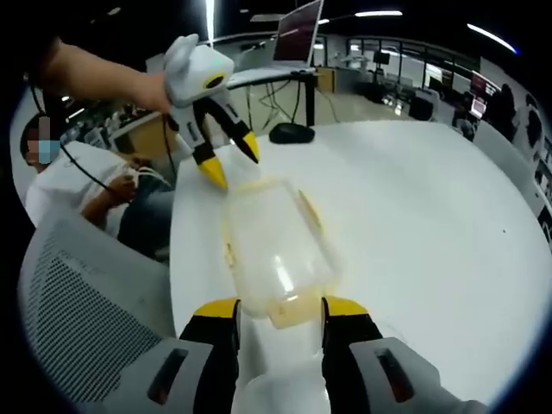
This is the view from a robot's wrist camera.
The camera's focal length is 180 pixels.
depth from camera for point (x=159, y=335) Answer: 130 millimeters
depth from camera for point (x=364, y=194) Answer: 257 millimeters
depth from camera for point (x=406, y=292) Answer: 150 millimeters
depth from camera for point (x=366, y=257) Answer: 188 millimeters
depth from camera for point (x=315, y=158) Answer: 332 millimeters
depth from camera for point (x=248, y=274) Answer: 186 millimeters
